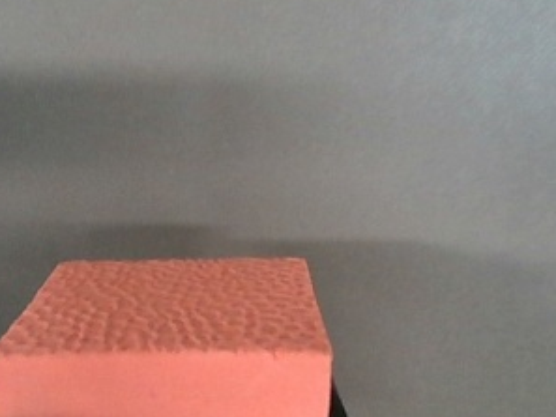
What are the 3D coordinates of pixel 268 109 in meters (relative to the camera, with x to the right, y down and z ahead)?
(-0.003, -0.031, 0.225)

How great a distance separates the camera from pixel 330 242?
23.2cm

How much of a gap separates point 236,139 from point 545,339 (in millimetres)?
112

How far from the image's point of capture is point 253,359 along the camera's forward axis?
121 millimetres

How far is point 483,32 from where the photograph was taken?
216 millimetres

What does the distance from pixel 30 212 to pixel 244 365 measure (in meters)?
0.141

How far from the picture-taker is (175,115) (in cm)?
22.7

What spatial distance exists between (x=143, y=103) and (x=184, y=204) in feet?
0.115

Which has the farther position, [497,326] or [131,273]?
[497,326]

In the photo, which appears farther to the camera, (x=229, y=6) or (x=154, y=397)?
(x=229, y=6)

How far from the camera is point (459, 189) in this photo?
22.5 cm

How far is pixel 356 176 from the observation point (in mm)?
227

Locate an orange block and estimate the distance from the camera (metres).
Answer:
(163, 367), 0.120 metres

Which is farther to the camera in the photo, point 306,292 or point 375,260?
point 375,260

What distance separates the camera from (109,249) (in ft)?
0.779

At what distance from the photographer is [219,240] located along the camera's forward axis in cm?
23.4

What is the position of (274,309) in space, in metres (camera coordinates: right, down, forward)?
(-0.001, 0.019, 0.142)

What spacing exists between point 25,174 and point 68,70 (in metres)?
0.038
